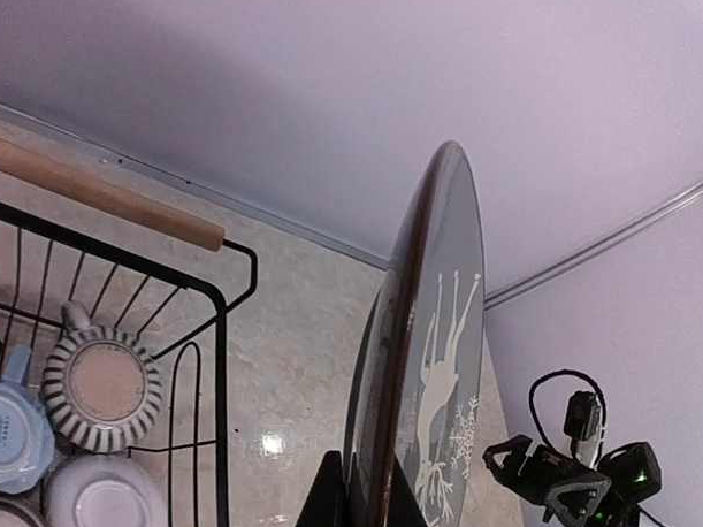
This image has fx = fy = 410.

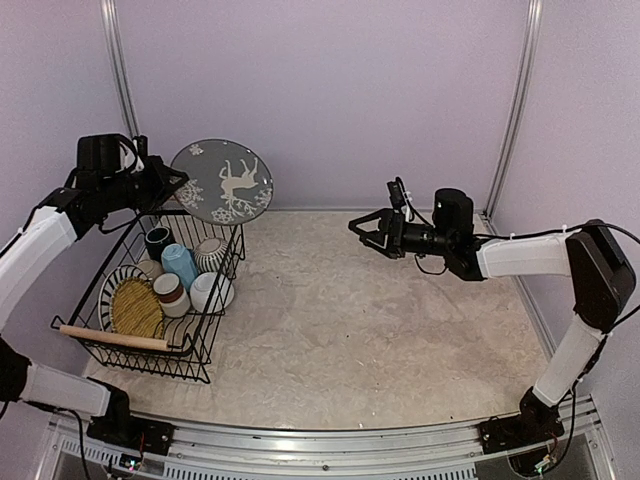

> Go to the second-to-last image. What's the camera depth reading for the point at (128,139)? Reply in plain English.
From where the picture was taken, the point at (128,139) is about 448 millimeters away.
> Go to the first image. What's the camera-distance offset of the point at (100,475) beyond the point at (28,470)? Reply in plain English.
The additional distance from the camera to the point at (100,475), beyond the point at (28,470), is 74 millimeters.
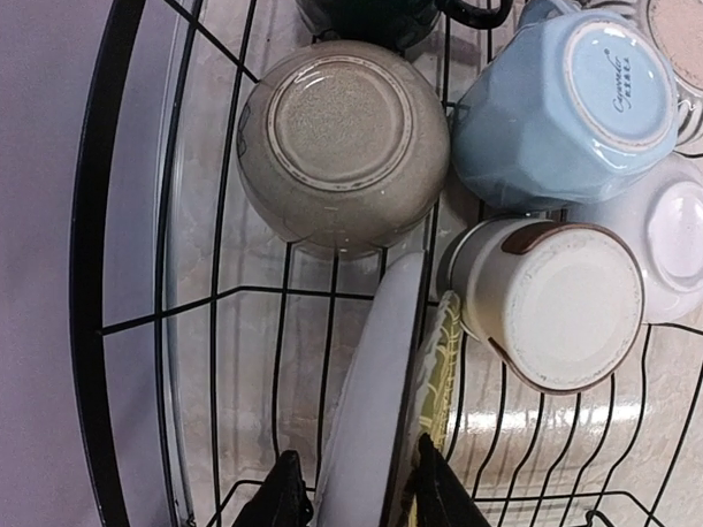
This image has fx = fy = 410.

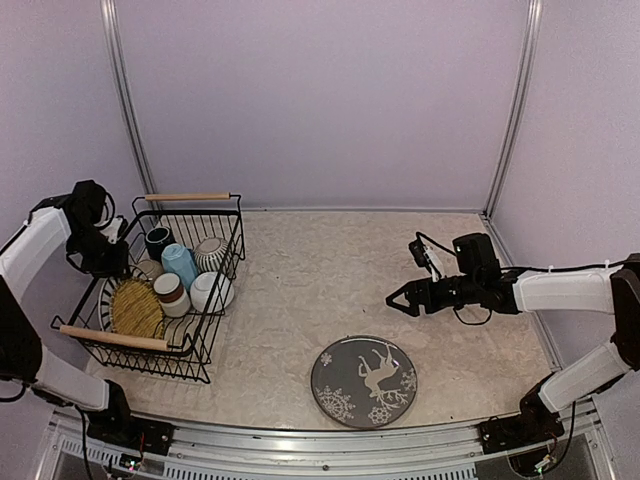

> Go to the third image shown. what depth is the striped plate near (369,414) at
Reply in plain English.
The estimated depth of the striped plate near (369,414) from the camera is 83 millimeters.
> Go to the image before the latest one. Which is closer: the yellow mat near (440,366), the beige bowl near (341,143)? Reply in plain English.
Comparing the yellow mat near (440,366) with the beige bowl near (341,143), the nearer to the camera is the yellow mat.
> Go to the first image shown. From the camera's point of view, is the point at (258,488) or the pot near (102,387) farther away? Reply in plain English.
When the pot near (102,387) and the point at (258,488) are compared by camera distance, the farther is the point at (258,488).
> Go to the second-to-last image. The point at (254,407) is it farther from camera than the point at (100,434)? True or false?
True
